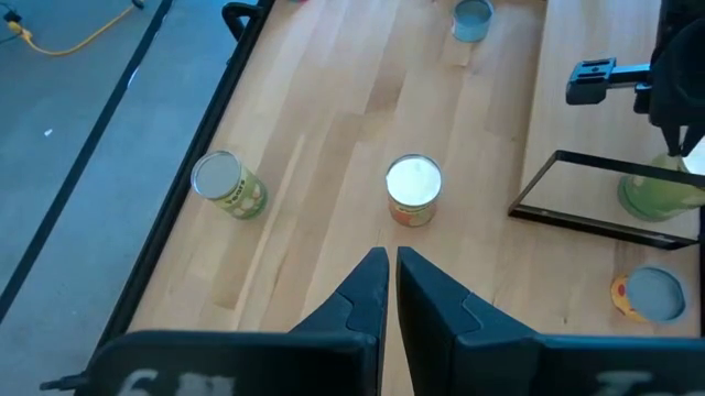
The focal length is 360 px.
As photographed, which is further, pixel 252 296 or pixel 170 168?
pixel 170 168

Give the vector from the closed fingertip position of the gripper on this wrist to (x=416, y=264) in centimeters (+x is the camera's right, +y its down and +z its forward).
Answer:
(0.6, -0.3, -1.8)

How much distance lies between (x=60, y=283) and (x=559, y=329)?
71.49 inches

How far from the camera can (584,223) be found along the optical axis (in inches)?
17.65

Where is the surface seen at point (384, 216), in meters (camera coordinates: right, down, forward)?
(0.042, 0.021, 0.513)

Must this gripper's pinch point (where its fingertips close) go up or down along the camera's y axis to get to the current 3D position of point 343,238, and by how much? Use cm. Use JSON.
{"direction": "down", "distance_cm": 3.3}

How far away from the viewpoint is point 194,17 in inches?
73.08

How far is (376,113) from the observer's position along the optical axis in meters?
0.570

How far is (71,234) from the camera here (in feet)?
5.034

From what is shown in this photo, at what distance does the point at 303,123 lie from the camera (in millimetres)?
582

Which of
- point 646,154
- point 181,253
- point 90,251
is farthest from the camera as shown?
point 90,251

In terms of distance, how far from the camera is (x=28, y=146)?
172.7 cm

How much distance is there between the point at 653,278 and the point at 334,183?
41.9cm

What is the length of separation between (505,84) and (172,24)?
75.71 inches

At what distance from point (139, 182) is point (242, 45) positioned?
1.211 meters

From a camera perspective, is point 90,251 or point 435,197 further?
point 90,251

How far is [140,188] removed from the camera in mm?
1557

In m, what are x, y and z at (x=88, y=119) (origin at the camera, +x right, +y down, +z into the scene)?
(-1.307, -0.403, 1.728)

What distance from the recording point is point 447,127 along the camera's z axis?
546 mm

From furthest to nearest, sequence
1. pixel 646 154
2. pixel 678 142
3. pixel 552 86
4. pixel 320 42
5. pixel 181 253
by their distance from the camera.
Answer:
pixel 320 42
pixel 181 253
pixel 552 86
pixel 646 154
pixel 678 142

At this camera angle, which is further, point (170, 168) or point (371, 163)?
point (170, 168)

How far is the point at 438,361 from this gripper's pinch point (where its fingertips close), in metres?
0.046

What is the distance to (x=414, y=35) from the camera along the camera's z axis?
2.007 ft

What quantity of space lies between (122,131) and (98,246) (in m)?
0.554

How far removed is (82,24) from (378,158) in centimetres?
229.6

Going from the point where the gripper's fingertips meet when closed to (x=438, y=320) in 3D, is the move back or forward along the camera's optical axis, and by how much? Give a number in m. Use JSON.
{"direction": "back", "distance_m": 0.045}

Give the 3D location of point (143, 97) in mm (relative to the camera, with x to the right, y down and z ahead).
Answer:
(-1032, -508, 1723)
